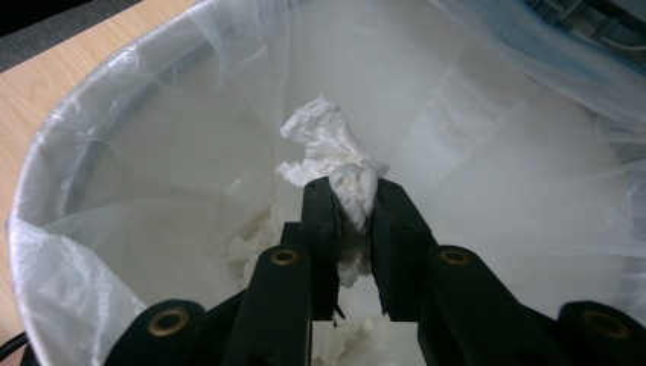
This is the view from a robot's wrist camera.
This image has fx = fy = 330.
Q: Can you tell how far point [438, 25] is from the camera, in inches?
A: 6.3 in
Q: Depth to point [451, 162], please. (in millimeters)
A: 210 mm
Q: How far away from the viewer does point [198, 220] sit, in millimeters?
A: 212 mm
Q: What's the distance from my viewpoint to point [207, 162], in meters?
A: 0.192 m
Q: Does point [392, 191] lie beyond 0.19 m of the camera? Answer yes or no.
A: no
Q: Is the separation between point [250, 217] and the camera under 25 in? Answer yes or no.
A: yes
